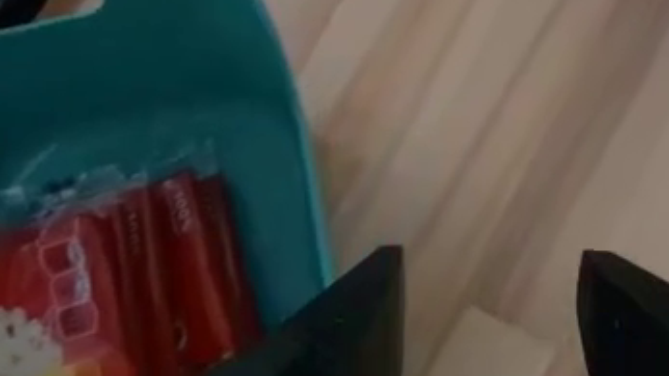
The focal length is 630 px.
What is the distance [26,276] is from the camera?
220 mm

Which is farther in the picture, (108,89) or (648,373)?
(108,89)

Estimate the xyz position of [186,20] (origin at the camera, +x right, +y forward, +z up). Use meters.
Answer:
(-0.051, 0.230, 0.059)

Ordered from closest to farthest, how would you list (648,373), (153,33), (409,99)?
1. (648,373)
2. (153,33)
3. (409,99)

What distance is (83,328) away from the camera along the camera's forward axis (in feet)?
0.682

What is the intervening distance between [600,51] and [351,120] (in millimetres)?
117

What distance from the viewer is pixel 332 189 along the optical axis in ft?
0.924

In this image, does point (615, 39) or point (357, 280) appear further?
point (615, 39)

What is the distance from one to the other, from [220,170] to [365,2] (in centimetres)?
10.2

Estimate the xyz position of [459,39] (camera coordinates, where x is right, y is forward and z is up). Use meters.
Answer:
(0.058, 0.280, 0.068)

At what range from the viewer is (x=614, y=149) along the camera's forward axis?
0.839 ft

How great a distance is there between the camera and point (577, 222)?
10.01 inches

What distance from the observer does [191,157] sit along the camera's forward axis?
29.4 centimetres

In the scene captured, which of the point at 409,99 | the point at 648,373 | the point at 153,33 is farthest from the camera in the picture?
the point at 409,99

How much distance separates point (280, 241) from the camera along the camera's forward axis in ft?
0.915

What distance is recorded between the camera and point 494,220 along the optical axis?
0.263m

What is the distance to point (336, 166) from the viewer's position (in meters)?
0.283

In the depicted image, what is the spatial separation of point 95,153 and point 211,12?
117 mm

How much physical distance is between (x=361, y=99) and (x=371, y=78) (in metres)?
0.011

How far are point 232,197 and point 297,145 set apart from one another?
0.036 meters

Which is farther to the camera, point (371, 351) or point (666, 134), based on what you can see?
point (666, 134)

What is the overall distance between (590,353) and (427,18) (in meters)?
0.220

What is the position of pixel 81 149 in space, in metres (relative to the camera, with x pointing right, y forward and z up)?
(-0.113, 0.308, 0.018)
